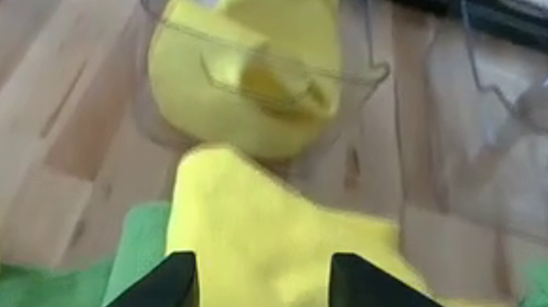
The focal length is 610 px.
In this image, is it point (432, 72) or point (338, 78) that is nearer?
point (338, 78)

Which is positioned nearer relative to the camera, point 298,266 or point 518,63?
point 298,266

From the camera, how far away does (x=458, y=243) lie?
47.6 cm

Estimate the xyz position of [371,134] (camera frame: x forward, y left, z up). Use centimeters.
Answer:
(53.3, -8.2, 1.6)

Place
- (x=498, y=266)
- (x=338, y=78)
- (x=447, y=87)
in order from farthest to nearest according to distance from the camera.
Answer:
(x=447, y=87)
(x=498, y=266)
(x=338, y=78)

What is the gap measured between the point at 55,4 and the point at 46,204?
0.721ft

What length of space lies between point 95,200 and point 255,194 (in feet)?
0.395

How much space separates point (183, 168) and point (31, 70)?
188mm

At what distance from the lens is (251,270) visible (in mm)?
304

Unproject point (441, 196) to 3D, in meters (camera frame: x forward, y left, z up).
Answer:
(0.507, -0.134, -0.035)

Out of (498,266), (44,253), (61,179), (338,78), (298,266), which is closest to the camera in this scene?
(298,266)

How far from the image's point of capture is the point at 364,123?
0.543 metres

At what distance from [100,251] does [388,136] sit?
10.95 inches

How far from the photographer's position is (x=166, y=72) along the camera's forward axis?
1.349 feet

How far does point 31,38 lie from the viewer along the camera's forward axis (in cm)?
47.9

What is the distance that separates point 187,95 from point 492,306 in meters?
0.261

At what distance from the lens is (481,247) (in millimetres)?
481

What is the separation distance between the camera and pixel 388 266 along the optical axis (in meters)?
0.333

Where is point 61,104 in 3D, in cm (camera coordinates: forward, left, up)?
(44.1, 15.8, 3.6)

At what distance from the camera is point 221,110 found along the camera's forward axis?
0.424m

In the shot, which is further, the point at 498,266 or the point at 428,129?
the point at 428,129

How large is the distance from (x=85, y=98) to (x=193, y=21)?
11.2 cm

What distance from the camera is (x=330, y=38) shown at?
17.39 inches
